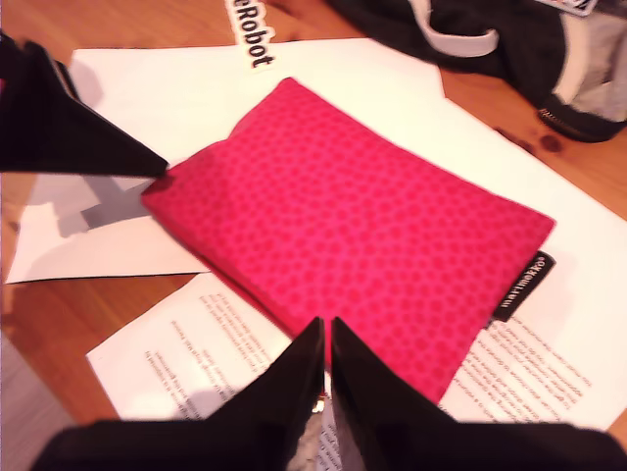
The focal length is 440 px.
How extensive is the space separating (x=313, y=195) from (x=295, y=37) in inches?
7.39

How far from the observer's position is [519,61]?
0.329 m

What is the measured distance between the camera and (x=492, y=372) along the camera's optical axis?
238 millimetres

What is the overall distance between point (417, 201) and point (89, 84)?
0.282 m

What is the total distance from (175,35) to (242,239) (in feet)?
0.769

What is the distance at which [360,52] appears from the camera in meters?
0.363

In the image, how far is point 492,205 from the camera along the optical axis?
251 mm

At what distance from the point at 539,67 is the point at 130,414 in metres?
0.354

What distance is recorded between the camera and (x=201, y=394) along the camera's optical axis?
23.9 centimetres

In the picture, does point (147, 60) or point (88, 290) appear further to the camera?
point (147, 60)

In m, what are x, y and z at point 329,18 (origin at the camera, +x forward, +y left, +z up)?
(0.385, -0.008, 0.190)

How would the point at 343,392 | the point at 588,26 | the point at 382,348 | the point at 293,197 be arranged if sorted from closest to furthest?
the point at 343,392
the point at 382,348
the point at 293,197
the point at 588,26

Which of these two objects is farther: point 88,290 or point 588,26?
point 588,26

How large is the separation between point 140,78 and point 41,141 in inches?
6.67

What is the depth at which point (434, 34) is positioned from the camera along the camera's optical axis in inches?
13.03

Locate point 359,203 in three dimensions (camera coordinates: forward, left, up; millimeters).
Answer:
(252, -22, 20)

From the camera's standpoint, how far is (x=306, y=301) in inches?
9.19

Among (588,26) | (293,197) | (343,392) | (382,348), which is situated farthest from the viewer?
(588,26)

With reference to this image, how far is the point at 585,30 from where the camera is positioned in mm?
346

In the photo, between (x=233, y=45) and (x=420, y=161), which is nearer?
(x=420, y=161)

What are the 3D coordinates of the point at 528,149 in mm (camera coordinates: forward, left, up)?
(309, -145, 61)

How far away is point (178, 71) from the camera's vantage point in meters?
0.361

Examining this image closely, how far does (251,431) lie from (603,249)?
0.279 meters
